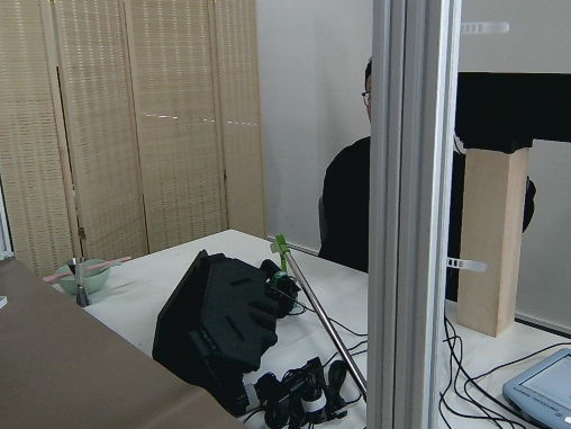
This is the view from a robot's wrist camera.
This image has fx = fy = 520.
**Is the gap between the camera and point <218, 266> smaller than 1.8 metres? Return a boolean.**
True

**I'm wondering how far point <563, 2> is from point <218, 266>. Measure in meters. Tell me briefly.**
Looks like 1.79 metres.

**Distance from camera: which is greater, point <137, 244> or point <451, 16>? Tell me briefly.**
That's point <137, 244>.

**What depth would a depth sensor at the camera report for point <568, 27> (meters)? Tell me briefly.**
Roughly 1.96 metres.

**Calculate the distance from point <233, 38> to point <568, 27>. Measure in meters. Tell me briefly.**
approx 1.43 metres

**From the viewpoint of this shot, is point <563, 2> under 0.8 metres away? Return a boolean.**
False

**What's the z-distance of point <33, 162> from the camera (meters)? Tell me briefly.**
Roughly 1.74 metres.

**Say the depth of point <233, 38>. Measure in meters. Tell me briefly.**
About 2.40 metres from the camera.

